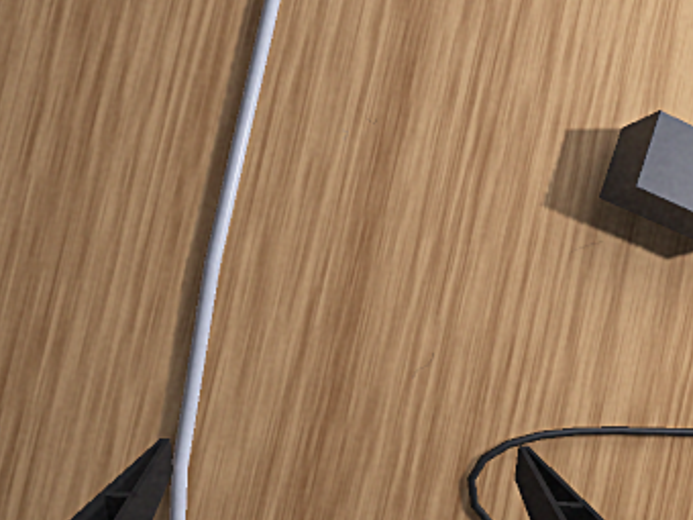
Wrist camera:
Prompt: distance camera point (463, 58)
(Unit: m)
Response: Roughly 0.284 m from the viewpoint.

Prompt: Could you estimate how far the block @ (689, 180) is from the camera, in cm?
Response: The depth is 27.2 cm.

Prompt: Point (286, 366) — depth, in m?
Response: Maybe 0.254 m.

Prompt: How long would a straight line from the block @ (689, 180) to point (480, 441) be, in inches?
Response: My estimate is 5.8 in.

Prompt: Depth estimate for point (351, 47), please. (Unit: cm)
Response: Close to 27.3 cm.

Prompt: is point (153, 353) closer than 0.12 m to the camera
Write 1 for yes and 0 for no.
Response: 0

